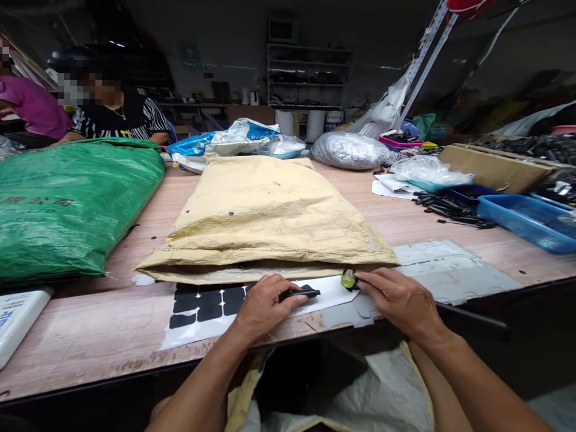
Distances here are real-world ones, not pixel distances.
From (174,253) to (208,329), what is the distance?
179mm

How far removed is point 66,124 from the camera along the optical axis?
1559 mm

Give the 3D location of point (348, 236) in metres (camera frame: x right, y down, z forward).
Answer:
(0.144, 0.065, 0.453)

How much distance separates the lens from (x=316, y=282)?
1.233 feet

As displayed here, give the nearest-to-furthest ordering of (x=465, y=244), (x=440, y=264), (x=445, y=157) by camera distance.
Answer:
1. (x=440, y=264)
2. (x=465, y=244)
3. (x=445, y=157)

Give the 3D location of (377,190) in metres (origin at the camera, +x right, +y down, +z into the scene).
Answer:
(0.362, -0.141, 0.772)

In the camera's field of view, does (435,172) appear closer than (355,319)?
No

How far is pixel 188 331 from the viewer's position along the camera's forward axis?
29.1 cm

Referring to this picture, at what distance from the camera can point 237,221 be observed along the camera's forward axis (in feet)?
1.567

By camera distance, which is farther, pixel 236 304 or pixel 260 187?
pixel 260 187

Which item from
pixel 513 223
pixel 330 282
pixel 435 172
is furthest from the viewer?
pixel 435 172

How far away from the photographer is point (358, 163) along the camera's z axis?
910 millimetres

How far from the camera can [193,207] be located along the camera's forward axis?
0.492m

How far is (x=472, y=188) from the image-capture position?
76.4 cm

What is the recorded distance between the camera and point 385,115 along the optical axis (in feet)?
3.773

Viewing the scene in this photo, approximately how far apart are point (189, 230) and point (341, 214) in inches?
15.22

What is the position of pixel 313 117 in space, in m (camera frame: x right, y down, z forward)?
(0.488, -2.529, 3.603)

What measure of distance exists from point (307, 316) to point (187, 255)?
0.260 meters

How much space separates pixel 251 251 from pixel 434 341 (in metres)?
0.324

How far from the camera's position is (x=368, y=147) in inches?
34.86

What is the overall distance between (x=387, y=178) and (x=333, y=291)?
766 mm

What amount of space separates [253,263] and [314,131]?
161.37 inches

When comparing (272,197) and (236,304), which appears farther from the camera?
(272,197)
